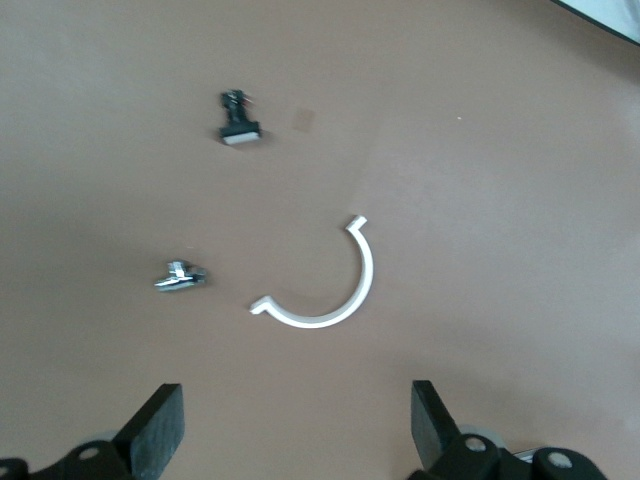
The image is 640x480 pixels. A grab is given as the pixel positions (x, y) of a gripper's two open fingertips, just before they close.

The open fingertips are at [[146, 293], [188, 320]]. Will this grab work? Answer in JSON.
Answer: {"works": false, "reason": "misses"}

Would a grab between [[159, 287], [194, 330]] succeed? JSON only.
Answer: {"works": false, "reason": "finger_hits_object"}

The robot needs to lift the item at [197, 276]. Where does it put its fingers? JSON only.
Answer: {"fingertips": [[149, 282], [213, 274]]}

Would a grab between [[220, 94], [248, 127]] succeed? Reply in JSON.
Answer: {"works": false, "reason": "finger_hits_object"}

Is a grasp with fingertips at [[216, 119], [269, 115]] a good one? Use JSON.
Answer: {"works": true}

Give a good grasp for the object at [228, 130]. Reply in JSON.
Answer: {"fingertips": [[221, 85], [255, 149]]}

